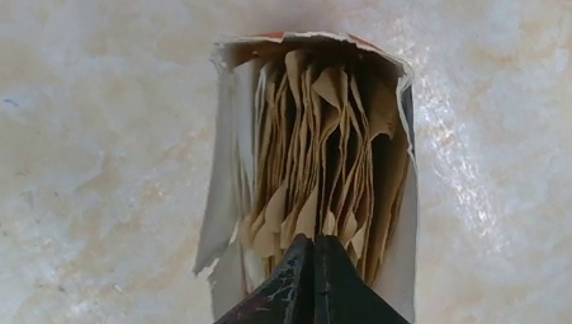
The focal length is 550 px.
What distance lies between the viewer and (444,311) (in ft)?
0.976

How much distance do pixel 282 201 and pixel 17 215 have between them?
0.187m

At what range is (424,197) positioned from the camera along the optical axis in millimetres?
284

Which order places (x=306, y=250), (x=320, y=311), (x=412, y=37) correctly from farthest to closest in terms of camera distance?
(x=412, y=37) > (x=306, y=250) > (x=320, y=311)

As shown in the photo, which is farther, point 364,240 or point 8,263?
point 8,263

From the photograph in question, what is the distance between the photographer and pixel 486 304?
295 mm

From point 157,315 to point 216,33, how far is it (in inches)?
6.07

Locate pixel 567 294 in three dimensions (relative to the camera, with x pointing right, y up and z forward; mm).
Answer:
(157, -74, 292)

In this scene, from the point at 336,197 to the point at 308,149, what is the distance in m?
0.018

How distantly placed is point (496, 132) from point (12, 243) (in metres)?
0.260

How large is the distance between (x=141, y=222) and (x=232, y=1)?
122mm

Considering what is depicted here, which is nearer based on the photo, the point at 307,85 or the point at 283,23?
the point at 307,85

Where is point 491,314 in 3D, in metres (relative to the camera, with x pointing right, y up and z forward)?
(0.115, -0.085, 0.297)

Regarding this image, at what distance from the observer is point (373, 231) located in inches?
7.02

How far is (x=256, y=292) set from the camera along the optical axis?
101 mm

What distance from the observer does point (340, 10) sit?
267mm

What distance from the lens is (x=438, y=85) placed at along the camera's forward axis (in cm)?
27.2

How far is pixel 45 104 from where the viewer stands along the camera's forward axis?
11.14 inches

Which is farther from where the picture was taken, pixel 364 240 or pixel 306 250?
pixel 364 240

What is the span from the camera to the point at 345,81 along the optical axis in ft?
0.541

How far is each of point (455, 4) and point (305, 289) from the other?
0.671 ft

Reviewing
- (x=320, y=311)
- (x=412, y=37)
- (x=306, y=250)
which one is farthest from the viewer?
(x=412, y=37)

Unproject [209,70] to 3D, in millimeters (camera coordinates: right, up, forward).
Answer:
(-37, 45, 276)
